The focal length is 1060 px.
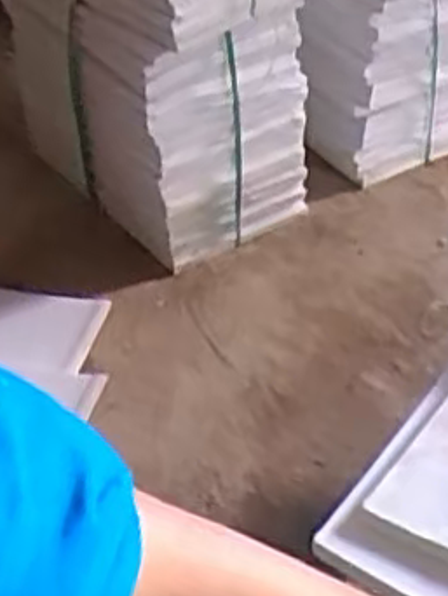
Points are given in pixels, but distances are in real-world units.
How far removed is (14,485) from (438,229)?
31.43 inches

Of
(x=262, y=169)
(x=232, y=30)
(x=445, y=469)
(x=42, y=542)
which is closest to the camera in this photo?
(x=42, y=542)

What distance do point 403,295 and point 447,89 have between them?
0.812 feet

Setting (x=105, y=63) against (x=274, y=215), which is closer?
(x=105, y=63)

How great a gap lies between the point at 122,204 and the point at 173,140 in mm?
127

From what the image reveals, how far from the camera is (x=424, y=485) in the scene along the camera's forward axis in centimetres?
59.6

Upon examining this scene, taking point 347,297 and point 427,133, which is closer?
point 347,297

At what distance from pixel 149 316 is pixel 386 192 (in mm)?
282

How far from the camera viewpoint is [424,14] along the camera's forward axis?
3.152 ft

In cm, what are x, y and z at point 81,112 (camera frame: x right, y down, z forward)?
(-13.5, -17.5, 98.1)

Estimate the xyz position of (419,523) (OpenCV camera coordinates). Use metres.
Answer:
(0.103, 0.118, 0.575)

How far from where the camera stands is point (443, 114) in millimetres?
1069

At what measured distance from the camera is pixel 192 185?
2.989 feet

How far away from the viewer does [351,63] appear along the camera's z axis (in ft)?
3.239

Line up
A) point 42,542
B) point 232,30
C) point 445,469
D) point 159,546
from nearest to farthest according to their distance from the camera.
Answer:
1. point 42,542
2. point 159,546
3. point 445,469
4. point 232,30

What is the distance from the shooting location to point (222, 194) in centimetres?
93.3

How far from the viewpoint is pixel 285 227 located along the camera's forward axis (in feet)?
3.321

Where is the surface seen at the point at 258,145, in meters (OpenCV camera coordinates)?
(0.031, -0.135, 0.930)

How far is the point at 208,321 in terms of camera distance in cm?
91.2

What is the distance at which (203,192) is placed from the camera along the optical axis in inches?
36.30

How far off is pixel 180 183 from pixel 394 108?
25.2 centimetres

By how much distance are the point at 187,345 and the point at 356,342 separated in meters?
0.141
